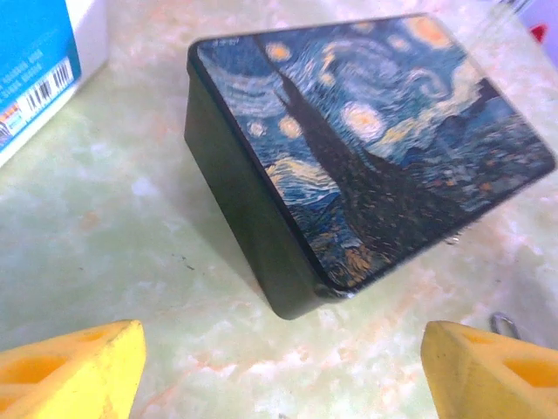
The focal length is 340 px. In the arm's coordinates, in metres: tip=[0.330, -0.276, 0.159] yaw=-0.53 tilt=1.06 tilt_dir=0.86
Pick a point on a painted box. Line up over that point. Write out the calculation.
Painted box: pixel (350, 144)
Spot straight below the gripper: (212, 363)
Offset right in the image ≈ 0.058 m
Offset up in the image ≈ 0.119 m
Image right, in the arm's axes = (cos(yaw), sin(yaw)) = (cos(-0.53), sin(-0.53)) = (0.863, -0.506)
Image up, in the arm's axes = (-sin(yaw), cos(yaw)) = (0.506, 0.863)
Move = offset right × image right + offset up × image up = 0.058 × (0.863, -0.506) + 0.119 × (0.506, 0.863) = (0.110, 0.073) m
Goal = tip + move = (0.330, -0.276) + (0.110, 0.073) = (0.440, -0.203) m
Distance to move = √(0.110² + 0.073²) = 0.132 m
Lined up before the move (within 0.02 m)? 0.132 ≥ 0.02, so no
